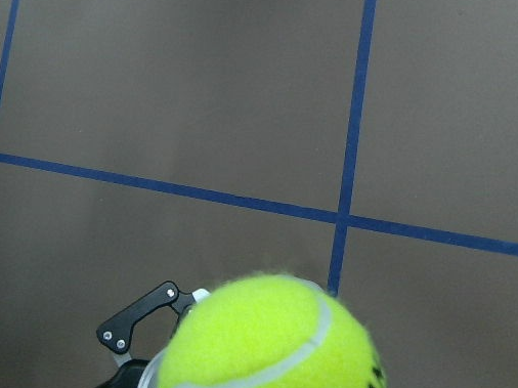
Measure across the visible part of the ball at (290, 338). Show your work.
Physical size ≈ 5.5 cm
Endpoints: (171, 338), (370, 338)
Size in the image = 370 - 171 = 199 px
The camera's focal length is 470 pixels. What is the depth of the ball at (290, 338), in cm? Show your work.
Depth = focal length * physical size / size in the image = 470 * 5.5 / 199 = 13.0 cm
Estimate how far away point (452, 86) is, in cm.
39.0
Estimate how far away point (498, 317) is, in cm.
36.4
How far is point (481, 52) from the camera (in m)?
0.385
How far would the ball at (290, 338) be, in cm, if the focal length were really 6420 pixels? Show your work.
Depth = focal length * physical size / size in the image = 6420 * 5.5 / 199 = 177.4 cm
